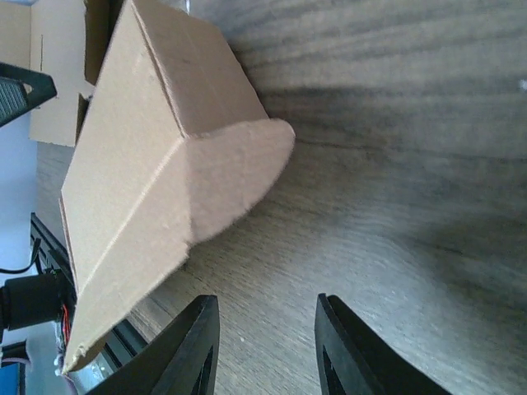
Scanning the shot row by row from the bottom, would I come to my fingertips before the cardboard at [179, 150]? yes
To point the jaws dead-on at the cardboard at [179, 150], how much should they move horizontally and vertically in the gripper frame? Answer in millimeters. left 32 mm / up 37 mm
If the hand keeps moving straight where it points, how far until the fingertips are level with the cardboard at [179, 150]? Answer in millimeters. 42 mm
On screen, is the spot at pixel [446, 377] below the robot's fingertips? yes
